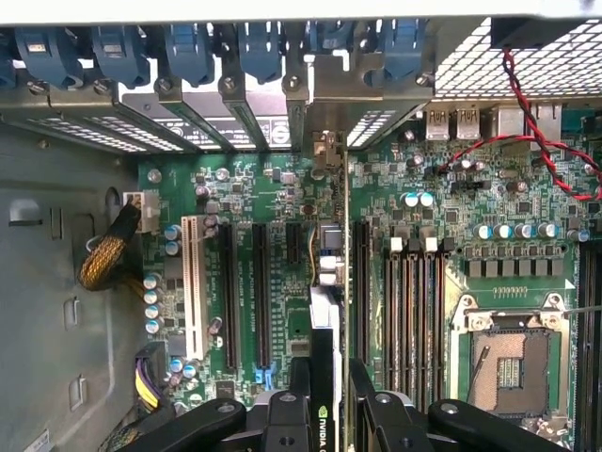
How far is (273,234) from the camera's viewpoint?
0.230m

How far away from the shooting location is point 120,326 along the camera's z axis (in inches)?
8.45

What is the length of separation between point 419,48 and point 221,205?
154 mm

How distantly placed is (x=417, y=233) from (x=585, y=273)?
0.364 ft

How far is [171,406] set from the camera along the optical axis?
18.8cm

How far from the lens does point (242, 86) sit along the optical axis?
0.117m

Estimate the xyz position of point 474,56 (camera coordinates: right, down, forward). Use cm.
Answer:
(6.6, -6.5, 13.8)

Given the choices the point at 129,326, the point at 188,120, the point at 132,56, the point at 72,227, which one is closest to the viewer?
the point at 132,56

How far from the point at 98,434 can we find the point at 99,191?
0.127 meters

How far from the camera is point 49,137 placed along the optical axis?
0.157 m

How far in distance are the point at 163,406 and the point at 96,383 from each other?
38 mm

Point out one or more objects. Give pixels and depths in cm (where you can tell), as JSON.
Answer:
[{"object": "gpu", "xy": [324, 321]}, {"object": "CPU socket", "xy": [508, 362], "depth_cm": 23.4}]

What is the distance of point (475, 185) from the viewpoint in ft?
0.732

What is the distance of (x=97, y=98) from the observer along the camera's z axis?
0.116 meters

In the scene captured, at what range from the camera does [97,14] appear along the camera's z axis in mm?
75

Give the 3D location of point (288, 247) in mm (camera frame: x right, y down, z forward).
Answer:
(-7, 10, 227)

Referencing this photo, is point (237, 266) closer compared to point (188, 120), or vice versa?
point (188, 120)

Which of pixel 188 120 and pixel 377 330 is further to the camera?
pixel 377 330
